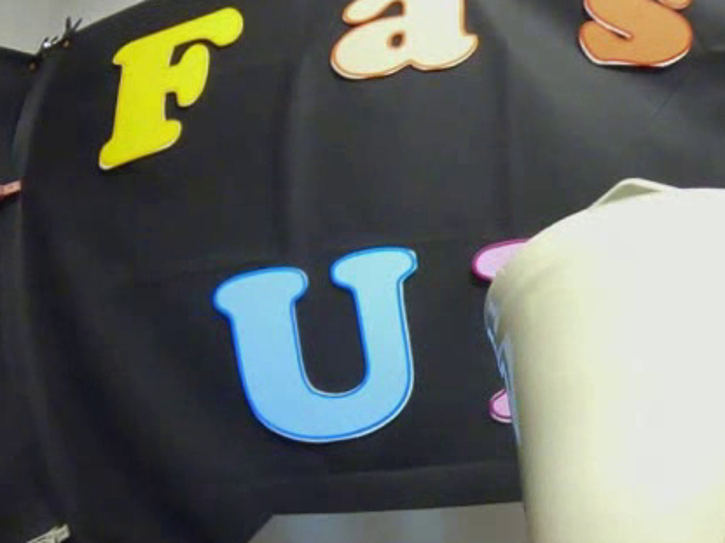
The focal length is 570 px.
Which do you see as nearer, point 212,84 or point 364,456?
point 364,456

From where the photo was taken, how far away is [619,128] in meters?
0.866

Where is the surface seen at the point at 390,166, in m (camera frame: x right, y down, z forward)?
(0.033, -0.191, 0.917)

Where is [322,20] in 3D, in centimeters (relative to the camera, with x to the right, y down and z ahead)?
(-13.1, -52.0, 95.5)

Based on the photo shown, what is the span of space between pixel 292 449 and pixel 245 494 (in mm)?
139

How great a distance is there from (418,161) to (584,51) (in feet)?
1.171

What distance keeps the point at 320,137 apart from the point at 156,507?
0.782 metres

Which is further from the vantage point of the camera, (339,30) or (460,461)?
(339,30)

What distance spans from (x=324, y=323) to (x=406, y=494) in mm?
345

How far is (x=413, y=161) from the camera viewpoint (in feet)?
2.994

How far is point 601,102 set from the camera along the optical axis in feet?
2.865

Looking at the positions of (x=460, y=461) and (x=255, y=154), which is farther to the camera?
(x=255, y=154)

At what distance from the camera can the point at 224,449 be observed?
940 millimetres

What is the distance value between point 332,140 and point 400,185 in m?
0.150

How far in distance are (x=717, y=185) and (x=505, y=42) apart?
0.466 metres

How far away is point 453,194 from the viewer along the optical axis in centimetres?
89.9

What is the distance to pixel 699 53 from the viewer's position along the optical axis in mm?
855

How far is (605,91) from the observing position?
34.44 inches

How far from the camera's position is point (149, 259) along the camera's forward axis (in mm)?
973

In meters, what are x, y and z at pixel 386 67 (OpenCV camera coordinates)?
(0.004, -0.396, 0.930)

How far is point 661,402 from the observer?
101mm
